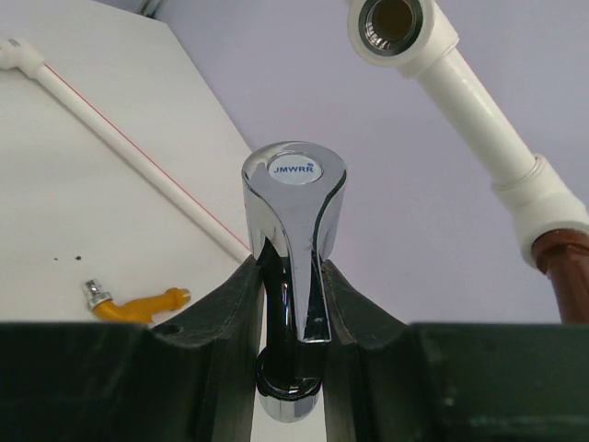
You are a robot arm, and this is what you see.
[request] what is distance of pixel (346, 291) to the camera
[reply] 10.3 cm
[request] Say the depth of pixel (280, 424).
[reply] 46.1 cm
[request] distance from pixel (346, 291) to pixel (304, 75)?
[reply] 65.3 cm
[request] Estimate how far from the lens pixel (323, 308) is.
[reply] 10.2 cm
